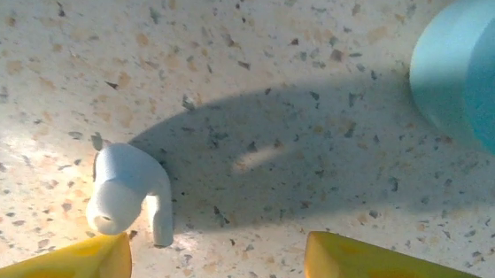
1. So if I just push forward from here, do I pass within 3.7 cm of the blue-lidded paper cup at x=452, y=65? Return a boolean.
False
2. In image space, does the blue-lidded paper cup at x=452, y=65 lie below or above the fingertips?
Above
